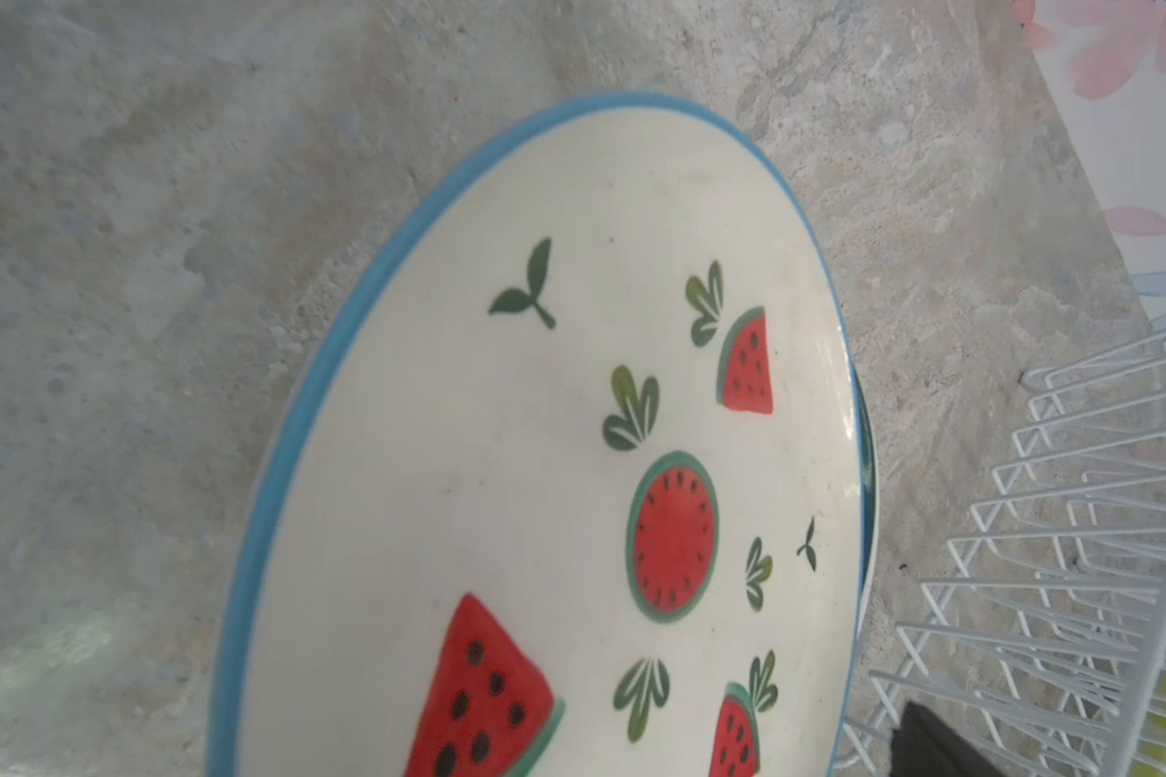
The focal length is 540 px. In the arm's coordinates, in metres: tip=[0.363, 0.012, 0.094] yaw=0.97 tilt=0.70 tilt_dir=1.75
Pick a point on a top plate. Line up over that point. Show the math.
Top plate: at (542, 301)
Spot straight below the gripper: (569, 686)
Offset right in the image ≈ -0.008 m
Offset up in the image ≈ 0.073 m
Image right, in the arm's axes = (cos(yaw), sin(yaw)) = (cos(0.97), sin(0.97)) = (0.565, 0.825)
Image up, in the arm's axes = (-sin(yaw), cos(yaw)) = (-0.825, 0.565)
Move = offset right × image right + offset up × image up = -0.008 × (0.565, 0.825) + 0.073 × (-0.825, 0.565) = (-0.065, 0.035) m
Goal = tip + move = (0.363, 0.012) + (-0.065, 0.035) = (0.298, 0.047) m
Distance to move = √((-0.065)² + 0.035²) = 0.074 m
Already lined up (within 0.02 m)? 0.074 ≥ 0.02, so no
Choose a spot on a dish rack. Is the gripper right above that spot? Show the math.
Dish rack: at (1139, 685)
Spot straight below the gripper: (569, 686)
Offset right in the image ≈ 0.147 m
Offset up in the image ≈ -0.016 m
Image right, in the arm's axes = (cos(yaw), sin(yaw)) = (cos(0.97), sin(0.97)) = (0.565, 0.825)
Image up, in the arm's axes = (-sin(yaw), cos(yaw)) = (-0.825, 0.565)
Move = offset right × image right + offset up × image up = 0.147 × (0.565, 0.825) + (-0.016) × (-0.825, 0.565) = (0.096, 0.112) m
Goal = tip + move = (0.363, 0.012) + (0.096, 0.112) = (0.459, 0.124) m
Distance to move = √(0.096² + 0.112²) = 0.148 m
Lined up (within 0.02 m)? 0.148 ≥ 0.02, so no
